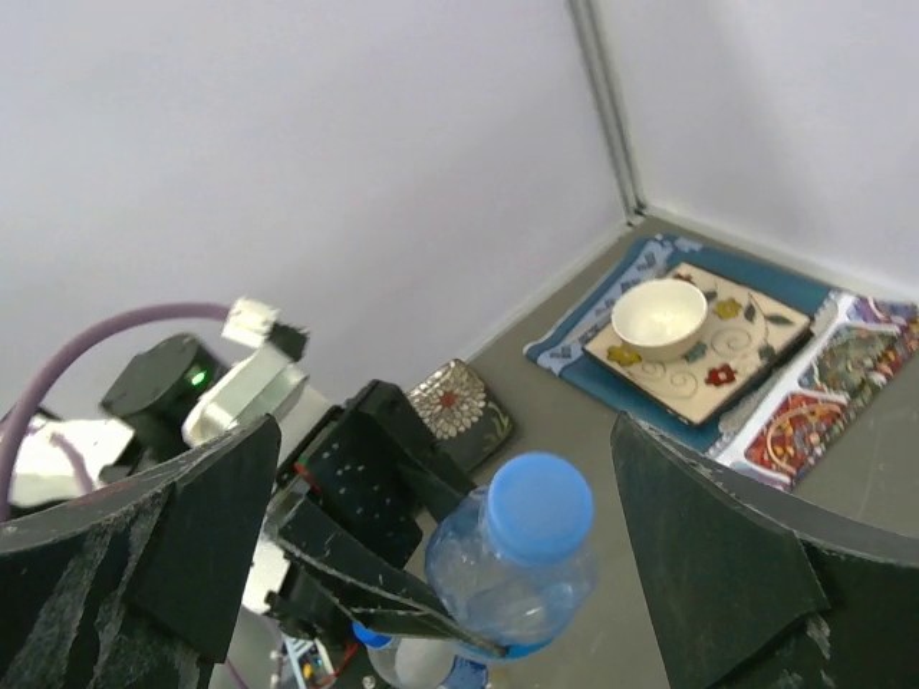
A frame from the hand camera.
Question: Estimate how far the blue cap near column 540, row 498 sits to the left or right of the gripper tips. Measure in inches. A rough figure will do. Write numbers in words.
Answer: One inch to the right

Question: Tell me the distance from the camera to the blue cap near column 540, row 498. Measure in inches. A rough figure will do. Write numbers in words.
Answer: Seven inches

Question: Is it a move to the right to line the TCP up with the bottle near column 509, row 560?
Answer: Yes

